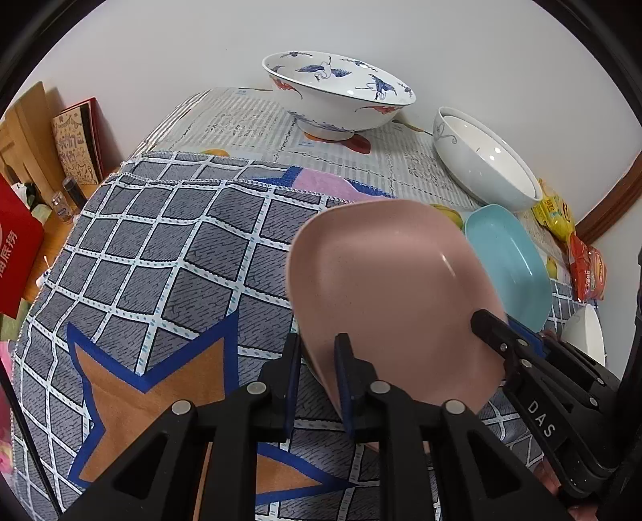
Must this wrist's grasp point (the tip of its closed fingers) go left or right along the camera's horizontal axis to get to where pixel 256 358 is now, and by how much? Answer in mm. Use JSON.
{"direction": "left", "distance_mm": 35}

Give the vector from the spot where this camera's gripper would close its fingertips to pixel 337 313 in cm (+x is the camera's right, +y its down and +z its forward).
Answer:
(1.1, -1.6, 0.4)

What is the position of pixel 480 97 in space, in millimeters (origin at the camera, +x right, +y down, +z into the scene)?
(271, -302, 258)

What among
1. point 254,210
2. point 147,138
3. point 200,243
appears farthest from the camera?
point 147,138

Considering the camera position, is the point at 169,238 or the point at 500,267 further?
the point at 500,267

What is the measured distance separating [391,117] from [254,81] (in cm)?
23.8

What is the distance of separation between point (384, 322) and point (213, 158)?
0.697 ft

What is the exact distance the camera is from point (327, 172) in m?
0.232

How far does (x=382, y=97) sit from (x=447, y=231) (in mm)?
234

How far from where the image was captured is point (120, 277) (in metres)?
0.132

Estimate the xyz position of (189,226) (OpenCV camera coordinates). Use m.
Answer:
(-0.093, -0.038, 0.159)

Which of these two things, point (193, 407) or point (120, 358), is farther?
point (120, 358)

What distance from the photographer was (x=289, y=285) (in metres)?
0.115

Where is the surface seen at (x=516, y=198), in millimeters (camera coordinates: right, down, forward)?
(239, -97, 214)

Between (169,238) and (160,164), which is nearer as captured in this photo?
(169,238)

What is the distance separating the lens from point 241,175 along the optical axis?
0.635 feet

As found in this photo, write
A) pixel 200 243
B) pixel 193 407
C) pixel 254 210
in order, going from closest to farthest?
1. pixel 193 407
2. pixel 200 243
3. pixel 254 210

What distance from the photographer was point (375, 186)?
236mm

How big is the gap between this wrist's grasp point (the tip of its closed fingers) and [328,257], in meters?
0.049

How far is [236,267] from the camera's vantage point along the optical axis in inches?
6.21

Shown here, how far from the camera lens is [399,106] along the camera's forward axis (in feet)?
0.621

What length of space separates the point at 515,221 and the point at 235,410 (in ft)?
1.076

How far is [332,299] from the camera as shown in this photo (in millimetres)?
136

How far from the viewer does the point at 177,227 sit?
6.25 inches

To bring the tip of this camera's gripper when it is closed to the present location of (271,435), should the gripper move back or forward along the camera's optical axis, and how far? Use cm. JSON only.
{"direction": "back", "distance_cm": 6.6}

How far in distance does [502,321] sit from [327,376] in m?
0.121

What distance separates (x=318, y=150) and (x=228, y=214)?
137 millimetres
